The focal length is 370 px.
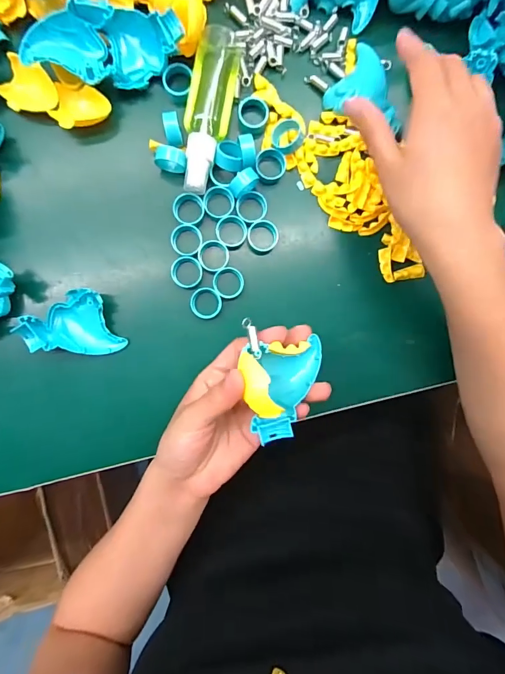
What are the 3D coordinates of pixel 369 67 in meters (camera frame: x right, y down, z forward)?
(0.097, -0.222, 0.310)

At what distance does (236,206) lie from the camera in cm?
31.1

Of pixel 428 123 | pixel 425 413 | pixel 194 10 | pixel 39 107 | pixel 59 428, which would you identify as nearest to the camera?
pixel 428 123

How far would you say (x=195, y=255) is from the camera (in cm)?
31.3

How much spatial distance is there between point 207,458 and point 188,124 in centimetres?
26.1

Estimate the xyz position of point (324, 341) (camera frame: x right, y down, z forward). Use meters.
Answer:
(0.066, 0.004, 0.344)

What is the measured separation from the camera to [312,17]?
316 millimetres

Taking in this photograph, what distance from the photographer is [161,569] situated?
0.326m

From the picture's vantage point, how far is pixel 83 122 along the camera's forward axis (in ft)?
0.973

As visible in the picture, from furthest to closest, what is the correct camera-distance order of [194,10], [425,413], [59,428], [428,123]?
[59,428] → [425,413] → [194,10] → [428,123]

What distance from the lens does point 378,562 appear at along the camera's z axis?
14.20 inches

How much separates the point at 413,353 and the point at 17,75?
15.70 inches

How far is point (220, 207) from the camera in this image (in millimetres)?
324

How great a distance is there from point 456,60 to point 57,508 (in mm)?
822

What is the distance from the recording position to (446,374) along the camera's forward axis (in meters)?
0.320

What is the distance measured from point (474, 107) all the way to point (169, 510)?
1.145 feet

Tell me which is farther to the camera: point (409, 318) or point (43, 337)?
point (409, 318)

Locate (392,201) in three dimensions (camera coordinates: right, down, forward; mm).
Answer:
(98, -94, 261)

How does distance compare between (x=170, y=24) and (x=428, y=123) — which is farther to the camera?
(x=170, y=24)

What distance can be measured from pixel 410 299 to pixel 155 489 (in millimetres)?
265

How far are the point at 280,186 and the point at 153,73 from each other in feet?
0.450

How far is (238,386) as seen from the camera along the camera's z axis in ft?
0.785

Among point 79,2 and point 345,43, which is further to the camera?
point 345,43
